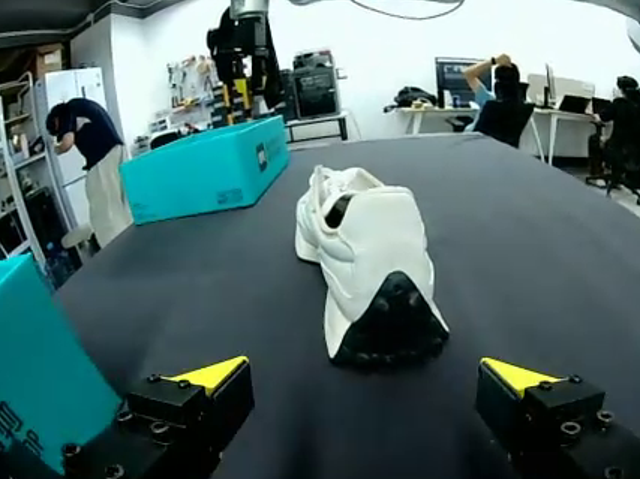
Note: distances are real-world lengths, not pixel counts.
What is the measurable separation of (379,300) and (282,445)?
0.11m

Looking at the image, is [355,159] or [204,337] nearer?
[204,337]

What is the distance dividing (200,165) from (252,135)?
124 mm

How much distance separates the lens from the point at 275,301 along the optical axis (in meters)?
0.30

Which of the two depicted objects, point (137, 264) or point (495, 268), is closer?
point (495, 268)

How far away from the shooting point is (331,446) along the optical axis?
0.522 ft

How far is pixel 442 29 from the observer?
8.271ft

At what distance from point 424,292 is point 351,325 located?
0.177 ft

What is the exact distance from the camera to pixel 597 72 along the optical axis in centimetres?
228.9

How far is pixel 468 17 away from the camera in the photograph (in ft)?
7.87

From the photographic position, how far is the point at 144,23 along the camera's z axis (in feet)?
9.07

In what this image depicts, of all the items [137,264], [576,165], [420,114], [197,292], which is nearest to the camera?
[197,292]

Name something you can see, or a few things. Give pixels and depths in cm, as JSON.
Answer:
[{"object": "sneaker", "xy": [366, 252], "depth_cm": 18.0}]

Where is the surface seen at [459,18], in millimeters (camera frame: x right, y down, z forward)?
(1326, -2295, 2429)

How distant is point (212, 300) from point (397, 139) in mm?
877

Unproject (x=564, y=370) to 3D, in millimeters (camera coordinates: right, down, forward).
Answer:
(168, 94, 159)

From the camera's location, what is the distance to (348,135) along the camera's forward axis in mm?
3160

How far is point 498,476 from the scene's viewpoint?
11.4 cm
